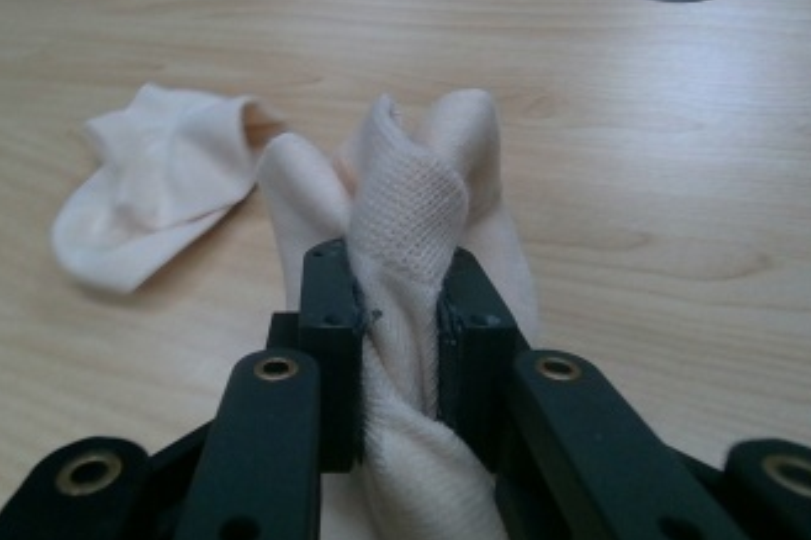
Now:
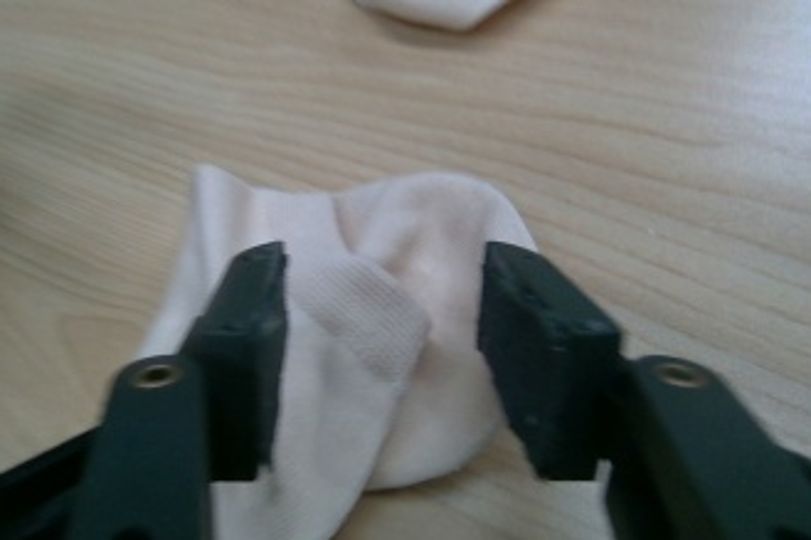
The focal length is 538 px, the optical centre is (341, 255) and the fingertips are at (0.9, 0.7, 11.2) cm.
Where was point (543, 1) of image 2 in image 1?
[209, 251]
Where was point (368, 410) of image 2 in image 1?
out of view
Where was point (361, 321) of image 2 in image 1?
out of view
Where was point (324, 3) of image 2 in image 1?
[35, 245]
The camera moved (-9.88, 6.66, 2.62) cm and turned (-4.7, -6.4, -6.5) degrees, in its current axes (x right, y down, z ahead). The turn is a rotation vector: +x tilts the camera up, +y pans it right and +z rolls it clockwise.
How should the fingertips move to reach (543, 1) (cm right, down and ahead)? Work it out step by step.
Match in image 1: (209, 251)
Lens distortion: small
Without the rotation = (209, 251) rotated by (4.7, 6.4, 6.5) degrees = (274, 196)
Shift in x = 274 - 543 = -269 px
Pixels from centre = 274 - 341 = -67 px
Depth = (focal length * move right - pixels from centre * move ahead) / shift = (538 * (-9.88) - (-67) * 2.62) / (-269) = (-5315.44 - (-175.54)) / (-269) = -5139.9 / (-269) = 19.1 cm
Right of the camera = (x - centre x) * depth / focal length = (543 - 341) * 19.1 / 538 = 7.2 cm
Down from the camera = (y - centre y) * depth / focal length = (1 - 255) * 19.1 / 538 = -9.0 cm
Offset = (right, down, depth) - fingertips = (7.2, -9.0, 19.1) - (0.9, 0.7, 11.2) = (6.3, -9.7, 7.9) cm
Would the fingertips close on that exact spot? no
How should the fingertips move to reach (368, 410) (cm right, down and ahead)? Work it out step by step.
Match in image 1: out of view, so can't triangulate
Depth ≈ 10.2 cm
Right of the camera = (x - centre x) * depth / focal length = (368 - 341) * 10.2 / 538 = 0.5 cm
Down from the camera = (y - centre y) * depth / focal length = (410 - 255) * 10.2 / 538 = 2.9 cm
Offset = (right, down, depth) - fingertips = (0.5, 2.9, 10.2) - (0.9, 0.7, 11.2) = (-0.4, 2.2, -1.0) cm
Would the fingertips close on that exact spot? no
